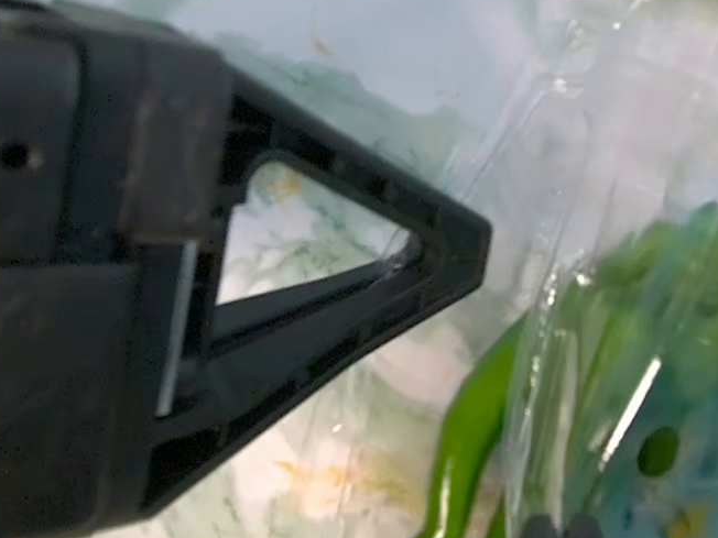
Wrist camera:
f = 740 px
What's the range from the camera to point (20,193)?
Approximately 8.1 centimeters.
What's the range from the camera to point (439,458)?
Approximately 19.6 centimeters.
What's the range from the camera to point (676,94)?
Approximately 21.5 centimeters.
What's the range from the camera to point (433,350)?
Approximately 21.3 centimeters.
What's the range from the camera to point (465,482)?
Approximately 19.2 centimeters.
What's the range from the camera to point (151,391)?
Approximately 9.7 centimeters.
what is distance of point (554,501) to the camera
Approximately 15.8 centimeters.
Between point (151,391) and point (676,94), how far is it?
Approximately 18.2 centimeters.
